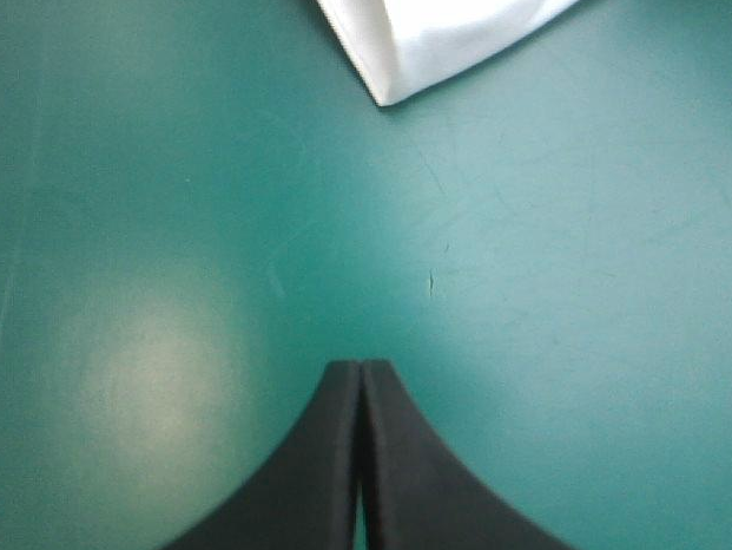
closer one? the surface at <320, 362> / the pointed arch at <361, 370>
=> pointed arch at <361, 370>
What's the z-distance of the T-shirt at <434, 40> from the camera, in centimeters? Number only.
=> 22.4
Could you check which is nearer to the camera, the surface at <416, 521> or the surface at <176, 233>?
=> surface at <416, 521>
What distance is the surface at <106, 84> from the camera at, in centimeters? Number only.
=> 25.6
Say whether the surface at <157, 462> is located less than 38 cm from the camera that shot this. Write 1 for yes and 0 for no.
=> 1
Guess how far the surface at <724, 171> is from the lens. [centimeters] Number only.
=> 24.5
